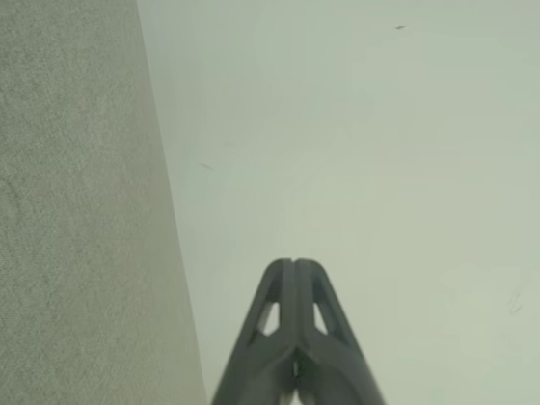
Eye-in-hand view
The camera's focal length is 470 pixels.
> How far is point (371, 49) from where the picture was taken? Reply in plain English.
The camera is separated from point (371, 49) by 50.1 cm.
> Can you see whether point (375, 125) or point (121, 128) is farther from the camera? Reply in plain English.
Comparing how far point (375, 125) and point (121, 128) are from the camera, the farther is point (375, 125).
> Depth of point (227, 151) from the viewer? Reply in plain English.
The distance from the camera to point (227, 151) is 55.8 cm.
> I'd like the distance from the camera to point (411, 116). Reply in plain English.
In this image, the depth of point (411, 116) is roughly 52.0 cm.
